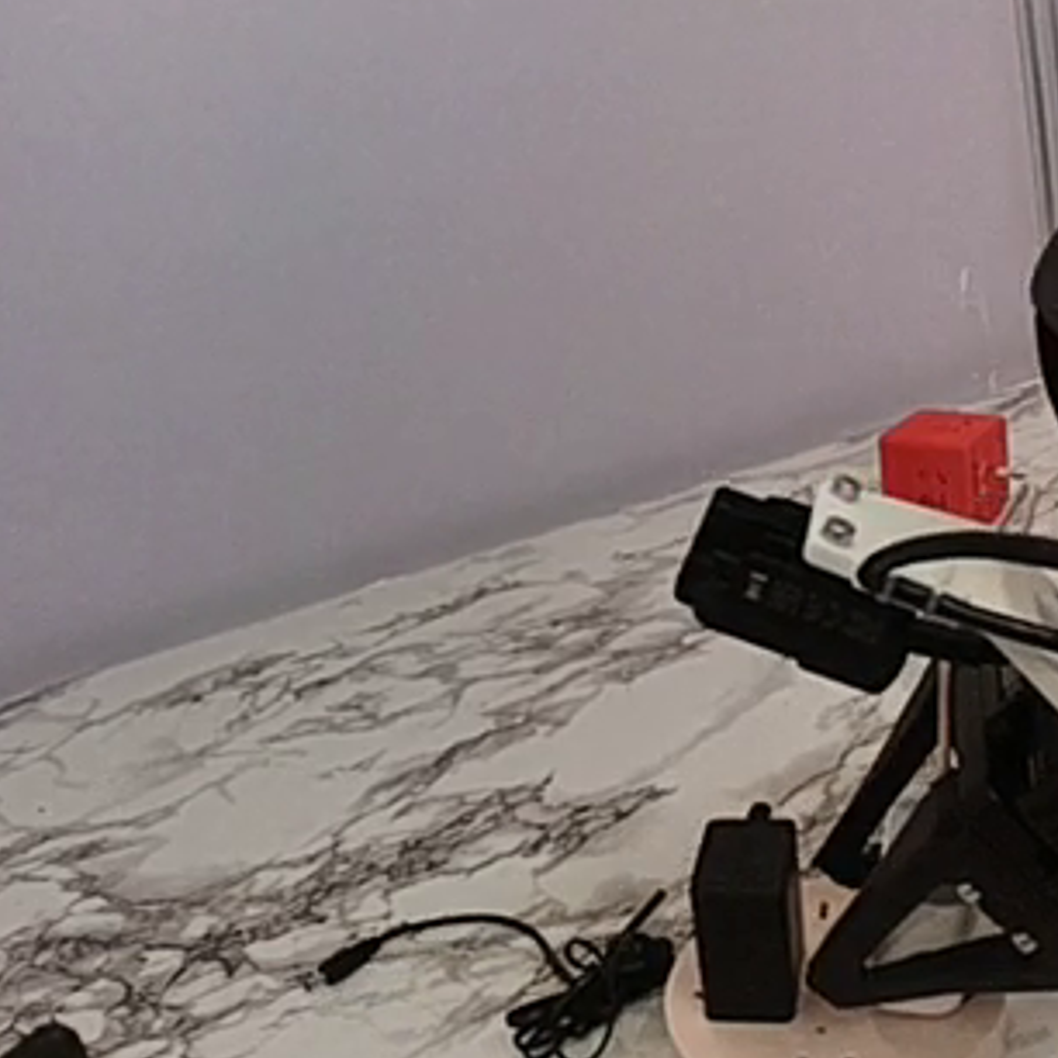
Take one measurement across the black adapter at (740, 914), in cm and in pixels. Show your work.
Real span: about 2.8 cm
Endpoints: (696, 917), (800, 911)
Apparent span = sqrt((800 - 696)^2 + (917 - 911)^2) = 104 px
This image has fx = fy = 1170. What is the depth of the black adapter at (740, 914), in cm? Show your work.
Depth = focal length * real span / apparent span = 1170 * 2.8 / 104 = 31.5 cm
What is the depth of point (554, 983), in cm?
37.3
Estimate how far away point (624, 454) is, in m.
0.820
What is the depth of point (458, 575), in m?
0.736
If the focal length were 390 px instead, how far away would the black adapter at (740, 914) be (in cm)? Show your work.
Depth = focal length * real span / apparent span = 390 * 2.8 / 104 = 10.5 cm
